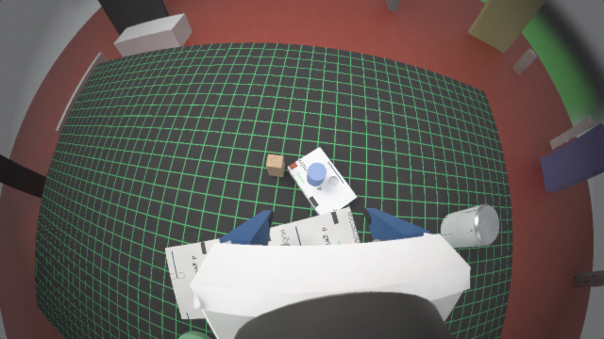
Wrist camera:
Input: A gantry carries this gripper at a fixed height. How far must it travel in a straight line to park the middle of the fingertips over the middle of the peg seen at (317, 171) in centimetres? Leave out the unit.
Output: 9.2
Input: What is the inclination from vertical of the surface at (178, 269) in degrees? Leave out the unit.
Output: 90
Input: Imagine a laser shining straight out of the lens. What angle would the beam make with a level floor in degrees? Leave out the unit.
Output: 71
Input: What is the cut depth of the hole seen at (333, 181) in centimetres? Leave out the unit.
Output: 0.9
